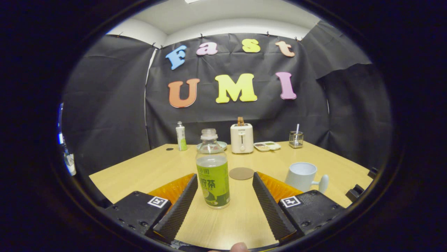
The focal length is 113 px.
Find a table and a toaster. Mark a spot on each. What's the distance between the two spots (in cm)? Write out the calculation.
Table: pixel (157, 168), depth ≈ 39.6 cm
Toaster: pixel (241, 137), depth ≈ 60.8 cm
Difference in the image plane ≈ 41.2 cm
Depth difference = 60.8 − 39.6 = 21.2 cm
Straight-line distance = √(difference in the image plane² + depth difference²) = √(41.2² + 21.2²) = 46.3 cm
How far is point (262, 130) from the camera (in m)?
0.895
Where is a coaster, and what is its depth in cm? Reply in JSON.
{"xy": [241, 173], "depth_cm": 36.8}
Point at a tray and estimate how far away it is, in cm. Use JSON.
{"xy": [267, 145], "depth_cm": 66.8}
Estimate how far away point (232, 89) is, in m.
0.916
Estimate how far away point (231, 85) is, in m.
0.916
